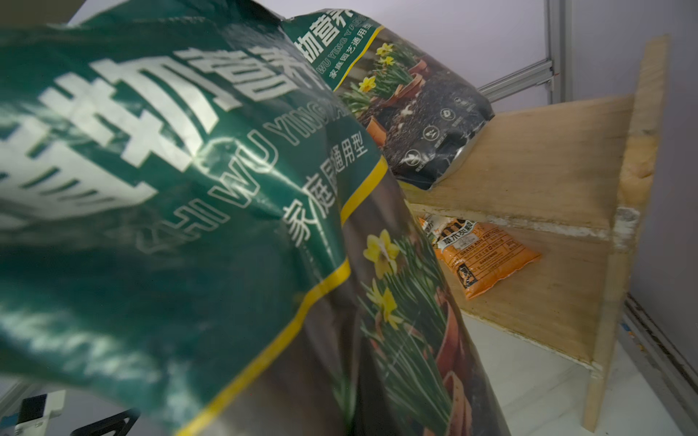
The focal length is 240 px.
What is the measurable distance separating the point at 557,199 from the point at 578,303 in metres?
0.220

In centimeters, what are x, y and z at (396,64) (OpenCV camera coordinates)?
(6.2, -16.7, 29.5)

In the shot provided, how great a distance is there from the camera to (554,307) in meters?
0.346

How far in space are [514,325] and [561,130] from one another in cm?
25.2

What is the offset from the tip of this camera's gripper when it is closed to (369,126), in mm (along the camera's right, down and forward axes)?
(26, -140, 177)

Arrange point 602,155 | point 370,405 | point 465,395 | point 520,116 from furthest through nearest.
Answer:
point 520,116, point 602,155, point 465,395, point 370,405

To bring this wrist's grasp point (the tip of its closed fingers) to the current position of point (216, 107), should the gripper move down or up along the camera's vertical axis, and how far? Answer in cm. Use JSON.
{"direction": "up", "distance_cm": 7.7}

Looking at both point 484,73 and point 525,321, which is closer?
point 525,321

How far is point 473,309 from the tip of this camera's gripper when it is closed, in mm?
378

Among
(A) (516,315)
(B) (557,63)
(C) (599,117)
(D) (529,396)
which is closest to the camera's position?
(C) (599,117)

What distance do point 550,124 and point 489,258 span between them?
196mm

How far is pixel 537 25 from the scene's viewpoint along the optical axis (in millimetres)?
482

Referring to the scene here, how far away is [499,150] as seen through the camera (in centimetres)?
30.2

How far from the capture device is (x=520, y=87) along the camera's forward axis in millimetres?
529

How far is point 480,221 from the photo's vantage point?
256 millimetres

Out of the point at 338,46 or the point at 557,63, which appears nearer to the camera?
the point at 338,46

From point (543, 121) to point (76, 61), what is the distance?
0.398m

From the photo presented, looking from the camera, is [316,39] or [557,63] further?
[557,63]

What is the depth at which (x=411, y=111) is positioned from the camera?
0.264 meters

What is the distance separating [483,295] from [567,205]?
0.238 metres

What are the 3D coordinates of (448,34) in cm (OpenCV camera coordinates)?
(21.6, -34.6, 51.0)

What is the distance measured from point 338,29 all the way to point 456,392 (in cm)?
39.8

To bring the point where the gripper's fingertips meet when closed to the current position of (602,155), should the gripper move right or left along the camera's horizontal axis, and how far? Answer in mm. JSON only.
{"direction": "right", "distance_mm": 241}

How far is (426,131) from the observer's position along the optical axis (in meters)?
0.254

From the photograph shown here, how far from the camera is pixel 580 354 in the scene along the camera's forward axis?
0.982ft

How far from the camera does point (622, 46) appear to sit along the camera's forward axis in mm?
355

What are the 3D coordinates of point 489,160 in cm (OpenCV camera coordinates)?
(17.7, -6.0, 29.9)
